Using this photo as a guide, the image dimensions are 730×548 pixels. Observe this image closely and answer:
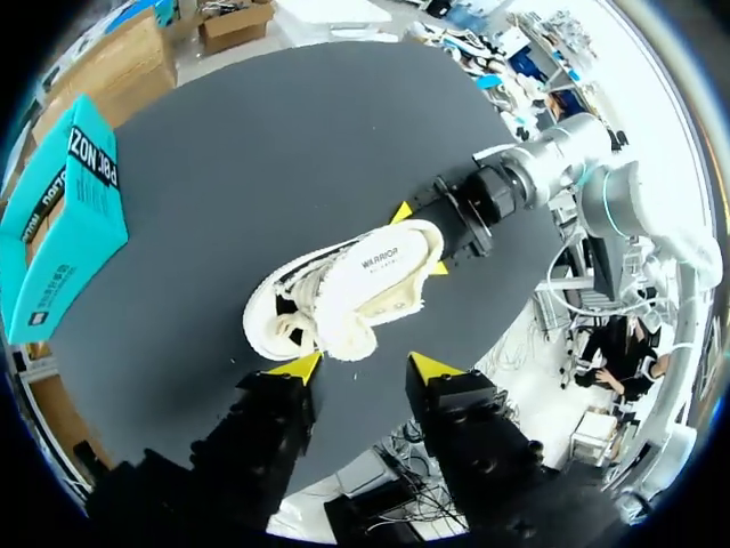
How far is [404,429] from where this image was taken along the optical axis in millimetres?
922

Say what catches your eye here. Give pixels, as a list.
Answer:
- shoe (343, 291)

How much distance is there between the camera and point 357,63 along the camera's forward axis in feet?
1.171

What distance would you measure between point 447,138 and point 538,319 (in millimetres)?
1804

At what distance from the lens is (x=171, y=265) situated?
0.236 metres

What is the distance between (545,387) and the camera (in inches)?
62.55

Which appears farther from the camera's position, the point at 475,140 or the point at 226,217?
the point at 475,140

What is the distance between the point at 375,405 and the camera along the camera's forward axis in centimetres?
30.3

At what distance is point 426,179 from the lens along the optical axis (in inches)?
14.42

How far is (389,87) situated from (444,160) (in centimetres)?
18.5

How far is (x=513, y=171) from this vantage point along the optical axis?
26.3 cm

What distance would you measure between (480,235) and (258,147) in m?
0.329

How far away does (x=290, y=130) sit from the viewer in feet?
0.993

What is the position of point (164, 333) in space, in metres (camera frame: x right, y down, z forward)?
(-0.264, 0.086, 0.223)

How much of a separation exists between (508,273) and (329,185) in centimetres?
35.9

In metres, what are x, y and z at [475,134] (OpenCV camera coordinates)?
(0.235, -0.292, 0.429)

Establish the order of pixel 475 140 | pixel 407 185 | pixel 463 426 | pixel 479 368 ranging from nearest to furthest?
pixel 463 426, pixel 407 185, pixel 475 140, pixel 479 368

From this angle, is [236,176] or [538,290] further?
[538,290]
